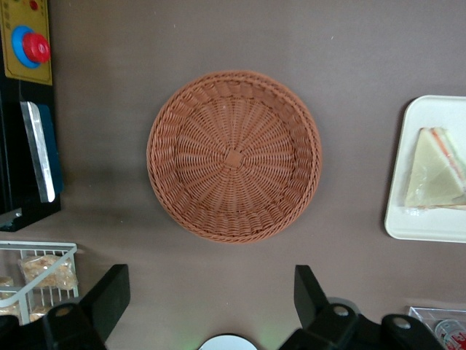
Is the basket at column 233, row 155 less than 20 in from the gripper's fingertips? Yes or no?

Yes.

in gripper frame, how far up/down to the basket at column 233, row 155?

Up: 1.4 in.

